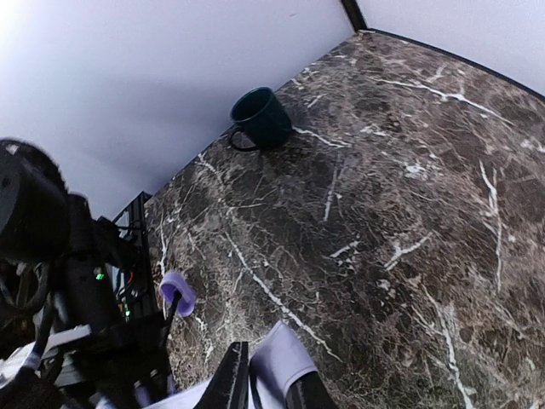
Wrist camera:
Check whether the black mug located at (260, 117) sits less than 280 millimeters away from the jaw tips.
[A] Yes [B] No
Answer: [B]
